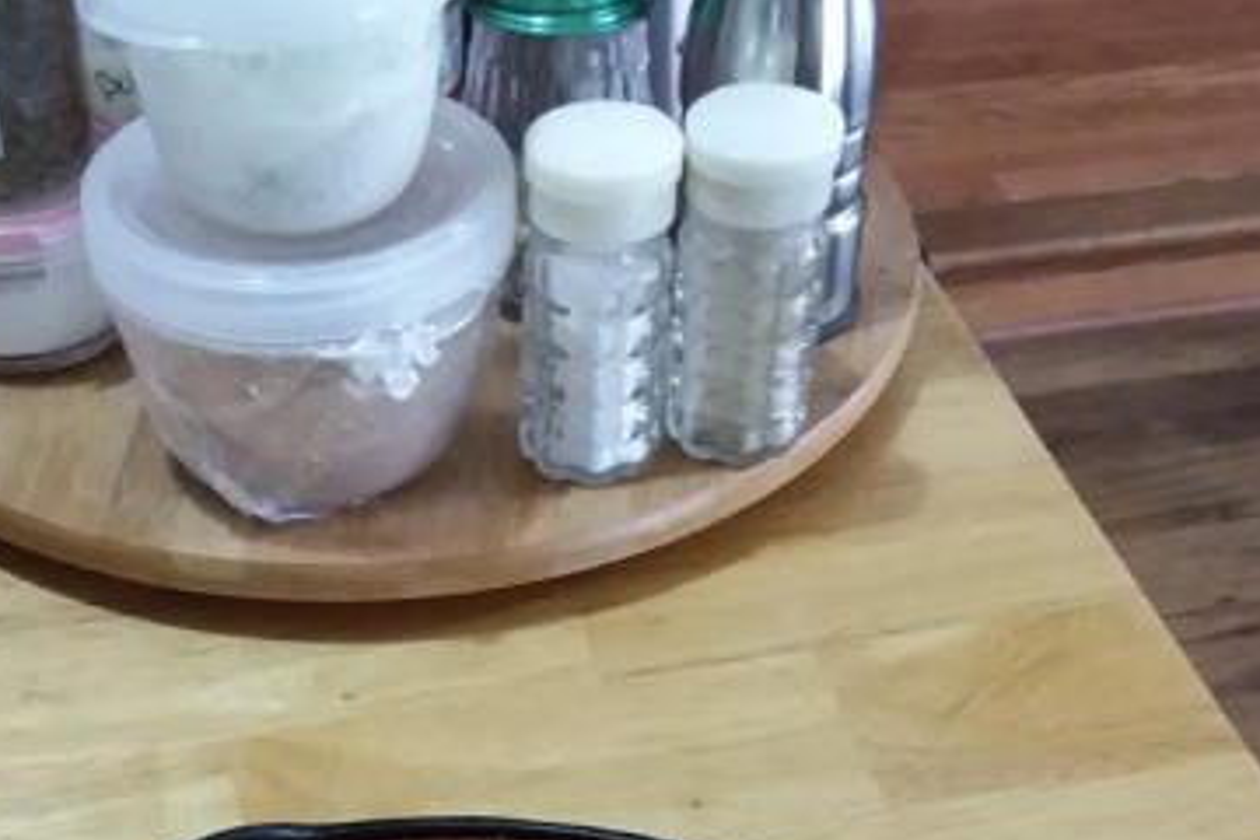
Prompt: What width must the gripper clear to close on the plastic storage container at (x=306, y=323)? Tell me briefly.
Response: Approximately 9.9 centimetres.

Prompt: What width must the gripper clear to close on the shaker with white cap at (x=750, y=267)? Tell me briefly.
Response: Approximately 3.8 centimetres.

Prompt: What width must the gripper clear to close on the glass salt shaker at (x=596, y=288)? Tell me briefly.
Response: Approximately 3.9 centimetres.

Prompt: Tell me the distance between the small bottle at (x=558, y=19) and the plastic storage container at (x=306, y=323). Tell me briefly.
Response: About 12.5 centimetres.

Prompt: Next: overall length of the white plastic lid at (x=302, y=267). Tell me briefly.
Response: Best guess, 11.1 centimetres.

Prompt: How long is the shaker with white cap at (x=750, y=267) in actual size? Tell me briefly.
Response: Around 10.4 centimetres long.

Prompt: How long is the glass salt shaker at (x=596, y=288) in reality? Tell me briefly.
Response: Estimated 10.1 centimetres.

